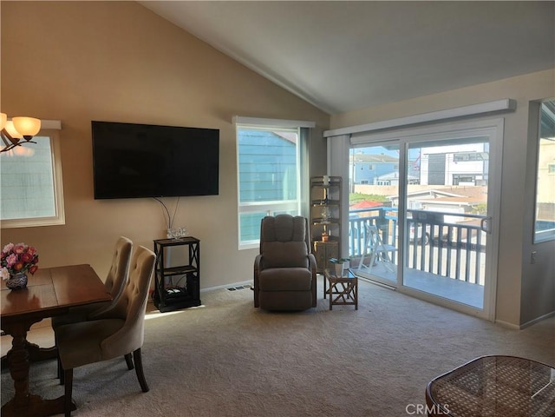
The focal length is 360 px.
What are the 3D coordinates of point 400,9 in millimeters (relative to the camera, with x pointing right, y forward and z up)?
(1024, 3041, 1654)

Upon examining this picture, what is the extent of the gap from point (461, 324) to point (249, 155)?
329cm

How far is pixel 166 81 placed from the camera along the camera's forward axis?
14.3 feet

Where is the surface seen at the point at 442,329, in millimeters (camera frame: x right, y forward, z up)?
(1601, 3531, -1173)

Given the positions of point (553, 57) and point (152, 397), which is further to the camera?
point (553, 57)

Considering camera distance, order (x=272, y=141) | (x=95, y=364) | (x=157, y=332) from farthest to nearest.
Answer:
(x=272, y=141), (x=157, y=332), (x=95, y=364)

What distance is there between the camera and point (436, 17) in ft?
9.87

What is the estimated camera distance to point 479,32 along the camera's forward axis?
3039 millimetres

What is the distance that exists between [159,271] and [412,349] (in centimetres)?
277

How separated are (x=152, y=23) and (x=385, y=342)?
426cm

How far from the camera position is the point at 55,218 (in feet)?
12.8

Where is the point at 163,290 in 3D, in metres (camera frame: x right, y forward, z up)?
(-1.31, 4.18, -0.94)

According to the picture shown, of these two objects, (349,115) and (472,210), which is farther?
(349,115)

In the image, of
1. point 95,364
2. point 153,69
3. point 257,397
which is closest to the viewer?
point 257,397

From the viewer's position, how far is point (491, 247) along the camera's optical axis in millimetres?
3717

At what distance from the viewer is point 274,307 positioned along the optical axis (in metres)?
3.97

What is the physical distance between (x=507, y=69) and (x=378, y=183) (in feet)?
6.73

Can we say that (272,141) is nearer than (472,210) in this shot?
No

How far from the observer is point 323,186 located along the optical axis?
5.32m

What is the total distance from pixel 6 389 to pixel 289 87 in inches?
175

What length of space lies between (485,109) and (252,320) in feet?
10.3

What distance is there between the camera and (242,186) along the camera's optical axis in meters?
5.11

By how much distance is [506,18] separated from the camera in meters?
2.81
